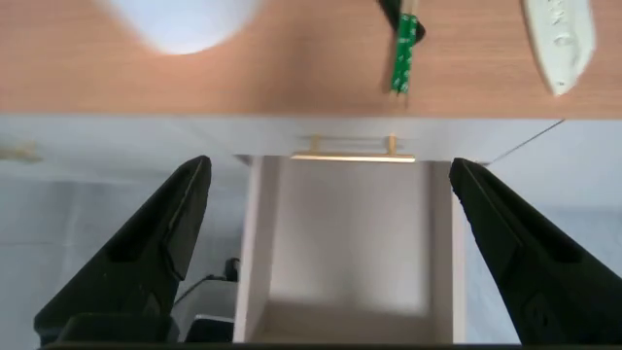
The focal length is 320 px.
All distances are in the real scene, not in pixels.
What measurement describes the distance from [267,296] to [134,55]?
48.2cm

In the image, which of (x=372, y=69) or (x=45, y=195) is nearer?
(x=372, y=69)

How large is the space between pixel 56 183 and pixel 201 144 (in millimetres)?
953

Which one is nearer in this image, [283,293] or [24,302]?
[283,293]

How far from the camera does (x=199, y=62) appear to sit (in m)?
0.296

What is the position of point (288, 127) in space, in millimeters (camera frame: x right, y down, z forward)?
(-20, -45, 309)

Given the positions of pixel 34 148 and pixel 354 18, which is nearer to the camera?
pixel 354 18

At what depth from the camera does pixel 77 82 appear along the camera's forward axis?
313 mm

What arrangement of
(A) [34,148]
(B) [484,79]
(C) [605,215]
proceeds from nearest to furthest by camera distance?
(B) [484,79], (A) [34,148], (C) [605,215]

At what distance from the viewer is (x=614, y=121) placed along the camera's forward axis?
0.790 ft

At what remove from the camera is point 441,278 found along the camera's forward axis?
1.697 ft

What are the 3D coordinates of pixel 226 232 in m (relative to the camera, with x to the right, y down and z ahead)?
(-0.271, 0.194, 1.056)

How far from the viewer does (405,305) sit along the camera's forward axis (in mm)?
603

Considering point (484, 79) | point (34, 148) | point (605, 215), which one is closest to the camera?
point (484, 79)

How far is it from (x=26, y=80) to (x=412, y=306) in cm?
65.8

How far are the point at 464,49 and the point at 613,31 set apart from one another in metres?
0.112

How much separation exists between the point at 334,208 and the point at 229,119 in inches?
14.92

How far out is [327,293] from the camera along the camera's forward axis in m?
0.627

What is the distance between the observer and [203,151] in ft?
1.486

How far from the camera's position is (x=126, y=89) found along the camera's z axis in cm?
30.3

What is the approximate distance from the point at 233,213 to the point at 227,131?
761mm

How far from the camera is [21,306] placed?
3.438 feet

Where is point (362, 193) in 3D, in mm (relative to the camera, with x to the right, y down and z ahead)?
(106, 38, 624)
